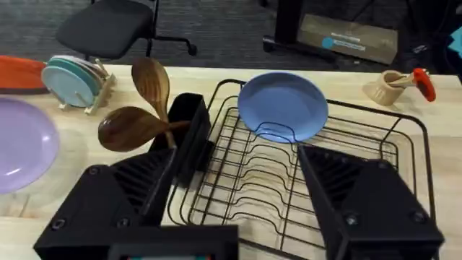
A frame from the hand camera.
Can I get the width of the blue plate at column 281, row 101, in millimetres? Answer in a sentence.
Edge to edge, the blue plate at column 281, row 101 spans 174mm.

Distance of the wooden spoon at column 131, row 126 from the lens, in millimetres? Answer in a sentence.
The estimated depth of the wooden spoon at column 131, row 126 from the camera is 362mm.

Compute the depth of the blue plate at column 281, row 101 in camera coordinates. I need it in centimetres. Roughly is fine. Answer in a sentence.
The blue plate at column 281, row 101 lies at roughly 53cm from the camera.

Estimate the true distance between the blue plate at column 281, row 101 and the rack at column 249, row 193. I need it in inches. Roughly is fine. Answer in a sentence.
As the crow flies, the blue plate at column 281, row 101 to the rack at column 249, row 193 is 8in.

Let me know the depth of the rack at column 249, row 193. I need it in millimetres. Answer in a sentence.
The distance from the camera to the rack at column 249, row 193 is 525mm.

